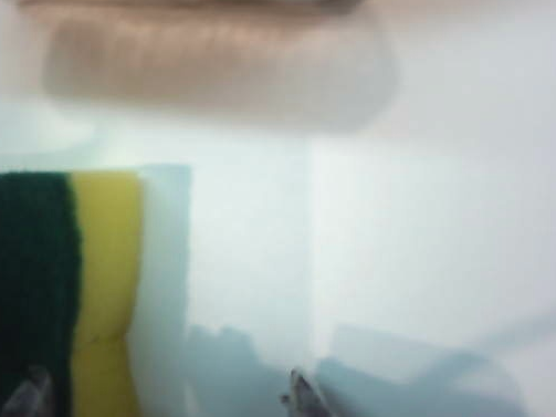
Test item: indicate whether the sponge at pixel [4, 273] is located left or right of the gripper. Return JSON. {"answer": "left"}
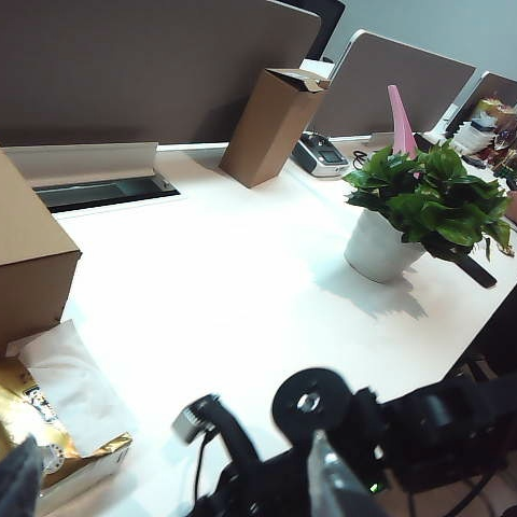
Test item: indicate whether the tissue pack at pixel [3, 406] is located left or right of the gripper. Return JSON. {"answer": "left"}
